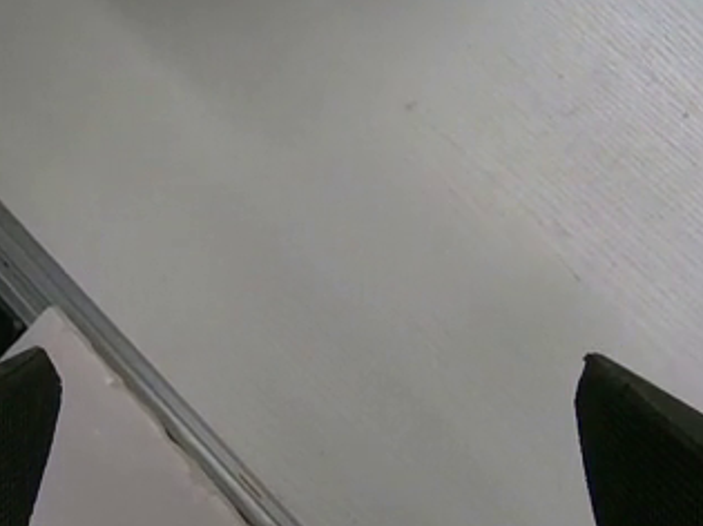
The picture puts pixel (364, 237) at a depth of 465 mm.
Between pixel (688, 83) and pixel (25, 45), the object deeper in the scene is pixel (25, 45).
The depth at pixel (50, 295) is 505 mm.
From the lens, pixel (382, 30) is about 465 mm away.
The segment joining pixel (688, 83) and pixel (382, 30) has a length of 158 mm.
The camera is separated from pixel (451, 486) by 451 mm.
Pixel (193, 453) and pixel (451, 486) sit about 143 mm from each other.
